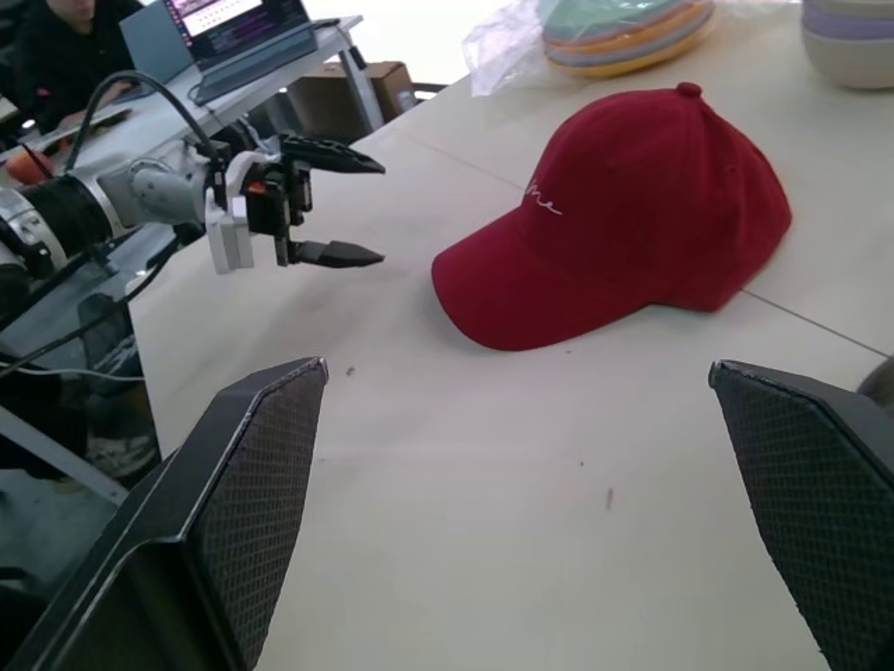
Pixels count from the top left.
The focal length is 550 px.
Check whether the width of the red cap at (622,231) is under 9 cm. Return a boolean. False
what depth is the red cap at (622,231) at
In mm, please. 347 mm.
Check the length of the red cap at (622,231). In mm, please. 196 mm.
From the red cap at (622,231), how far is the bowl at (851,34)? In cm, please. 26.8 cm.
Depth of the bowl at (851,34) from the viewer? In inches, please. 16.4 in.
